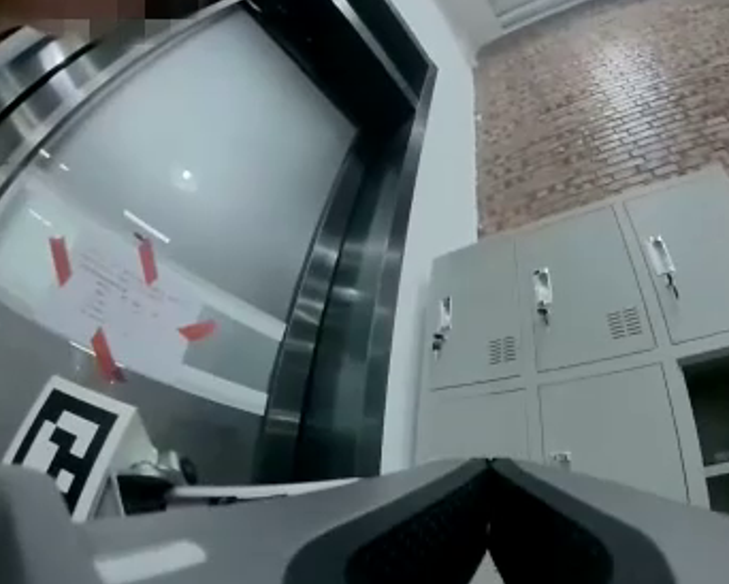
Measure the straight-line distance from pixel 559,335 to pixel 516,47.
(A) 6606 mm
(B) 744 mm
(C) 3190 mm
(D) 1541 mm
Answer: C
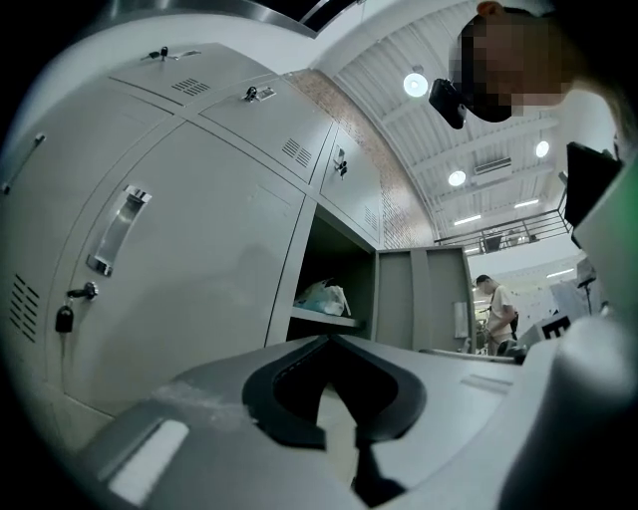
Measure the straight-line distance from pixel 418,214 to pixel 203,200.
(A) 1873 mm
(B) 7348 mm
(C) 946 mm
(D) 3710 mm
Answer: D
